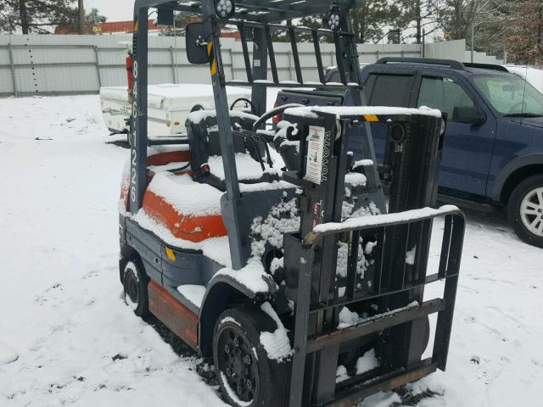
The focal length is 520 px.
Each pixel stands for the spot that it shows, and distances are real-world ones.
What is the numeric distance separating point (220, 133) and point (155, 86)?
33.8ft

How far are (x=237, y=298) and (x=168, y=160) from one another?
1771 millimetres

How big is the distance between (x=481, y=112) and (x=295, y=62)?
4.35 metres

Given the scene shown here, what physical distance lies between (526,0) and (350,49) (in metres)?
23.1

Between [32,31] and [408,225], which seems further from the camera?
[32,31]

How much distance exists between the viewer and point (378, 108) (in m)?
2.88

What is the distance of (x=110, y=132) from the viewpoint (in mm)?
16156

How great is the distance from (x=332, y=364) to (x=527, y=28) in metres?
19.9

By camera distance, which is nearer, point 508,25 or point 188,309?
point 188,309

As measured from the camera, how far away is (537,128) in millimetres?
6410

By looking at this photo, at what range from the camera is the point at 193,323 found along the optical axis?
3.75 meters

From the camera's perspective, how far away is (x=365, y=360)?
3.32m

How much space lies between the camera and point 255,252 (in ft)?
10.8

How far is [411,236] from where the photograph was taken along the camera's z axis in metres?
3.11

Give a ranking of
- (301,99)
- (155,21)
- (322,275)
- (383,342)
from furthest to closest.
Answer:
1. (301,99)
2. (155,21)
3. (383,342)
4. (322,275)

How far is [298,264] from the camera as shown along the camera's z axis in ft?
9.12

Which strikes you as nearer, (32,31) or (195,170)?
(195,170)

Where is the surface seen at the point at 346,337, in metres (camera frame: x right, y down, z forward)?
(0.42, 0.74, 2.88)

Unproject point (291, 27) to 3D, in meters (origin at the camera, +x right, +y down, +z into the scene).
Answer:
(0.13, -1.12, 3.29)

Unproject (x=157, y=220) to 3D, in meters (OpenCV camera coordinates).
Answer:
(-0.92, 0.14, 4.18)

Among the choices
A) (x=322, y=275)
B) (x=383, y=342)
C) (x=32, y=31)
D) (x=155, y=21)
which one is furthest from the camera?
(x=32, y=31)

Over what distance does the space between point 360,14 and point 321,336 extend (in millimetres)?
33196

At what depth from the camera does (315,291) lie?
2793mm
